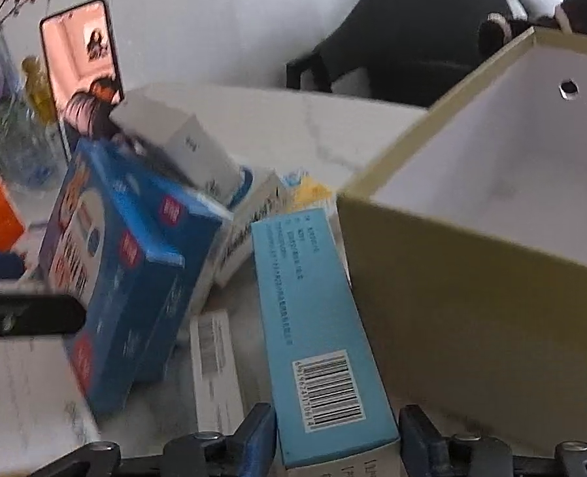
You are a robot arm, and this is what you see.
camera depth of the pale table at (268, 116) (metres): 0.571
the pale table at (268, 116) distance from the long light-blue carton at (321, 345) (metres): 0.456
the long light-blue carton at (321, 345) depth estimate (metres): 0.154
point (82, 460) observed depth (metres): 0.080
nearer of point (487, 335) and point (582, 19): point (487, 335)
